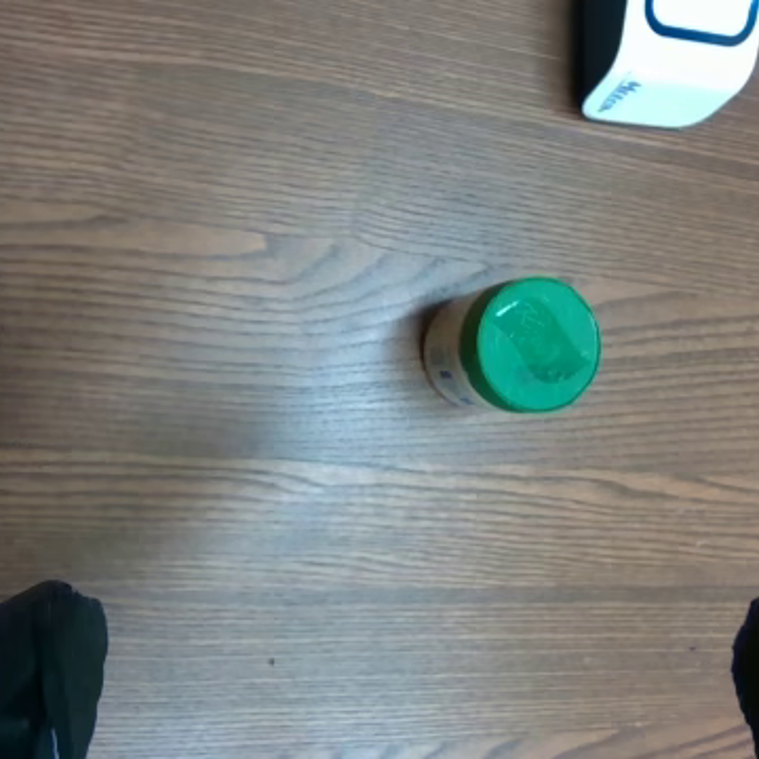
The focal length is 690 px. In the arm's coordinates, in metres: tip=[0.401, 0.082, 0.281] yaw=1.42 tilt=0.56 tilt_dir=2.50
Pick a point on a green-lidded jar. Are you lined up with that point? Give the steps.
Green-lidded jar: at (515, 336)
Going straight down, the gripper lands at: (255, 455)
Error right in the picture ≈ 0.111 m
Error up in the picture ≈ 0.061 m
Picture right, in the arm's axes = (cos(yaw), sin(yaw)) = (cos(1.42), sin(1.42)) = (0.150, 0.989)
Picture up, in the arm's axes = (-sin(yaw), cos(yaw)) = (-0.989, 0.150)
Move = error right × picture right + error up × picture up = 0.111 × (0.150, 0.989) + 0.061 × (-0.989, 0.150) = (-0.044, 0.119) m
New position = tip + move = (0.401, 0.082) + (-0.044, 0.119) = (0.357, 0.201) m
Distance to move = √((-0.044)² + 0.119²) = 0.127 m
Lined up (within 0.02 m)? 0.127 ≥ 0.02, so no
